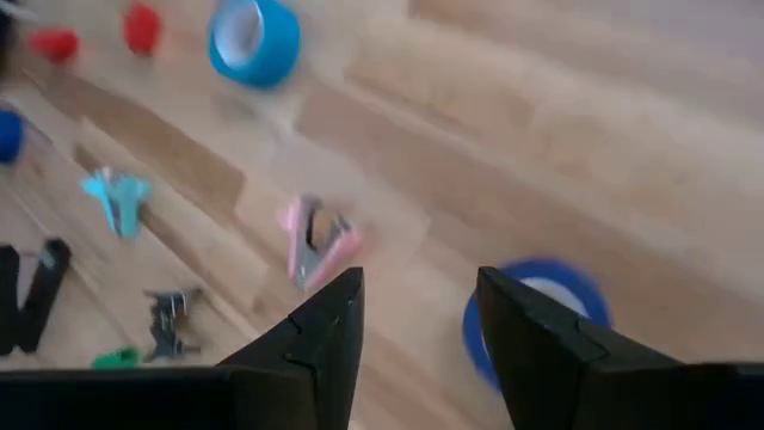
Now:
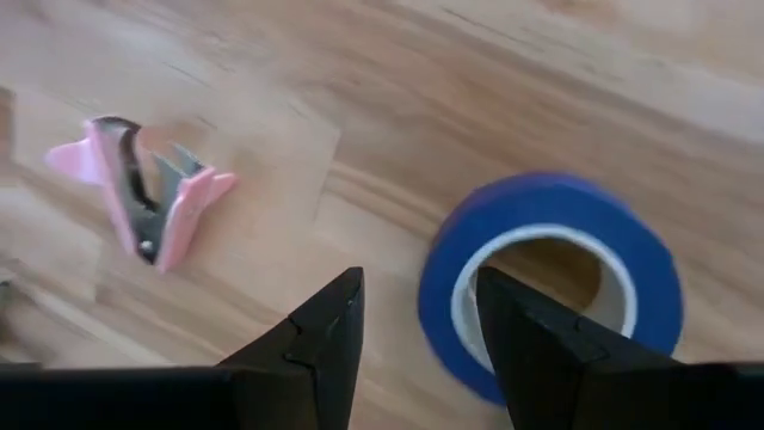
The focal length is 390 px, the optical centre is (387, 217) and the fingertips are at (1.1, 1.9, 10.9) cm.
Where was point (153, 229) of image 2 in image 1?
[310, 264]
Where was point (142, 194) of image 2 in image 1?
[310, 242]
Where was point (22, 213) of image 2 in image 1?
[227, 246]
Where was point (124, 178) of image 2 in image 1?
[304, 231]
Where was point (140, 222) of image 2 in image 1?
[303, 259]
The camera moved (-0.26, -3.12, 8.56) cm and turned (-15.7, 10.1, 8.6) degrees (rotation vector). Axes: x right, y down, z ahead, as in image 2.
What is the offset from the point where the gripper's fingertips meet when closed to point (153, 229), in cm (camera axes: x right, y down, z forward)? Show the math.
In image 1: (310, 264)
Lens distortion: small
Corrected for the turn = (310, 264) rotated by (15.7, -10.1, -8.6) degrees = (235, 173)
Parallax in x = 235 - 153 = 82 px
Pixels from centre = 235 - 387 = -152 px
Depth = (focal length * move right - pixels from centre * move ahead) / parallax = (390 * (-0.26) - (-152) * 8.56) / 82 = (-101.4 - (-1301.12)) / 82 = 1199.72 / 82 = 14.6 cm
Right of the camera = (x - centre x) * depth / focal length = (153 - 387) * 14.6 / 390 = -8.8 cm
Down from the camera = (y - centre y) * depth / focal length = (229 - 217) * 14.6 / 390 = 0.4 cm
From the fingertips = (right, down, depth) - fingertips = (-8.8, 0.4, 14.6) - (1.1, 1.9, 10.9) = (-9.9, -1.5, 3.7) cm
Between the fingers? no
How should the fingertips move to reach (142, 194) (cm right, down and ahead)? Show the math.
In image 1: (310, 242)
Lens distortion: small
Corrected for the turn = (310, 242) rotated by (15.7, -10.1, -8.6) degrees = (230, 150)
Parallax in x = 230 - 142 = 88 px
Pixels from centre = 230 - 387 = -157 px
Depth = (focal length * move right - pixels from centre * move ahead) / parallax = (390 * (-0.26) - (-157) * 8.56) / 88 = (-101.4 - (-1343.92)) / 88 = 1242.52 / 88 = 14.1 cm
Right of the camera = (x - centre x) * depth / focal length = (142 - 387) * 14.1 / 390 = -8.9 cm
Down from the camera = (y - centre y) * depth / focal length = (194 - 217) * 14.1 / 390 = -0.8 cm
From the fingertips = (right, down, depth) - fingertips = (-8.9, -0.8, 14.1) - (1.1, 1.9, 10.9) = (-10.0, -2.7, 3.2) cm
Between the fingers? no
